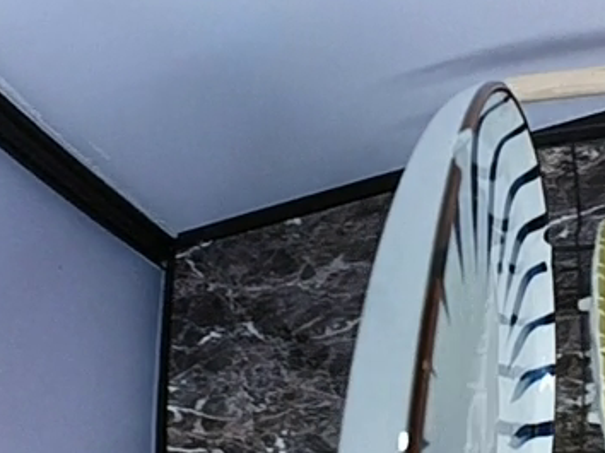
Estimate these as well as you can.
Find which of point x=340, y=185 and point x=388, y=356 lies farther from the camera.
point x=340, y=185
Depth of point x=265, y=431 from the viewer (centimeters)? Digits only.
51.9
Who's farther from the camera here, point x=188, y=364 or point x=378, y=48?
point x=188, y=364
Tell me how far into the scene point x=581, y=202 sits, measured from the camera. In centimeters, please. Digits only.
48.7
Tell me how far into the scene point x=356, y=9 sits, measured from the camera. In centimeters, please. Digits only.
43.6
